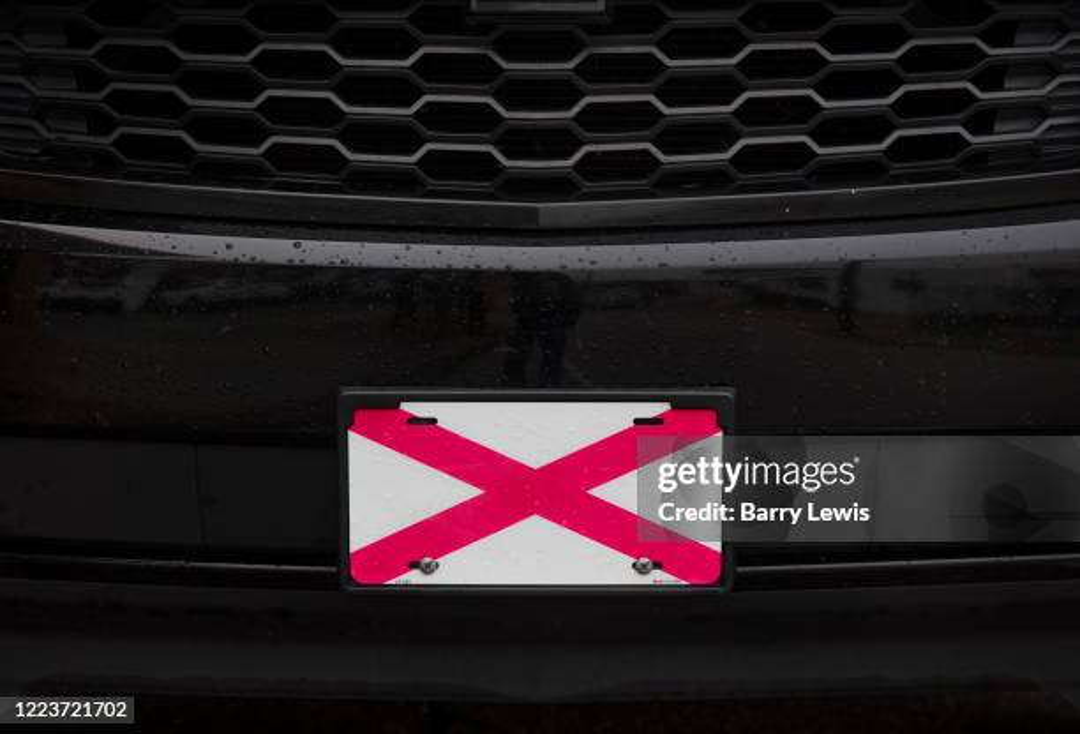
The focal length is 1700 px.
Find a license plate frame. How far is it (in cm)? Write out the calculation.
Pixel: (422, 394)
Opposite edges: (341, 482), (733, 429)
Apparent span = sqrt((733 - 341)^2 + (482 - 429)^2) = 396 px
Physical span ≈ 32.1 cm
Distance = focal length * physical span / apparent span = 1700 * 32.1 / 396 = 137.8 cm
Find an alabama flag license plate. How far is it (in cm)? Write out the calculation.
Pixel: (517, 489)
Opposite edges: (345, 489), (719, 535)
Apparent span = sqrt((719 - 345)^2 + (535 - 489)^2) = 377 px
Physical span ≈ 30.9 cm
Distance = focal length * physical span / apparent span = 1700 * 30.9 / 377 = 139.3 cm
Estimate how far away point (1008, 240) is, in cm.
139.0
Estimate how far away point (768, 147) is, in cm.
143.3
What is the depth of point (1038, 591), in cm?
145.5
